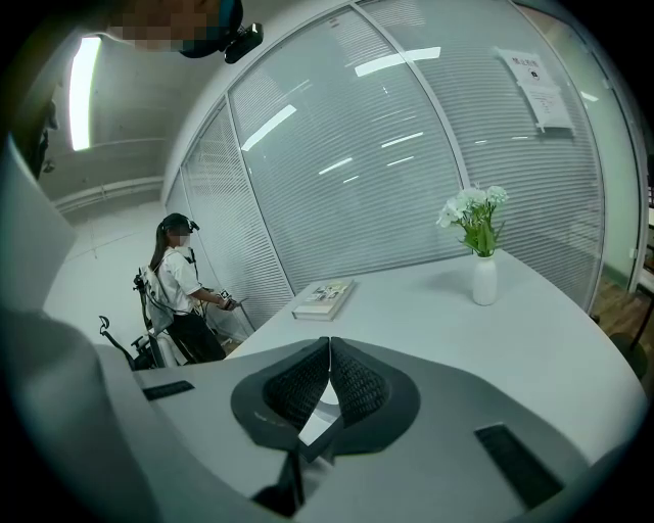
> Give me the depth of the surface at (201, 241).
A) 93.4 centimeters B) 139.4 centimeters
B
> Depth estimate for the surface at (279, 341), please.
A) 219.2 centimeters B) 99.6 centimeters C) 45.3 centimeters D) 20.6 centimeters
C
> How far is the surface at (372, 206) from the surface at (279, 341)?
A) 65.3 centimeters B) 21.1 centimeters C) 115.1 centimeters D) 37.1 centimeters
A
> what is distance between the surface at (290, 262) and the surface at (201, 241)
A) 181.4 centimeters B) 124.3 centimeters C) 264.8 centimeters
B
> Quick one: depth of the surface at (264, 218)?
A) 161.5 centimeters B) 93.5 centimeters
B
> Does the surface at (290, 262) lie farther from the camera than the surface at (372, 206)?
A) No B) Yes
B
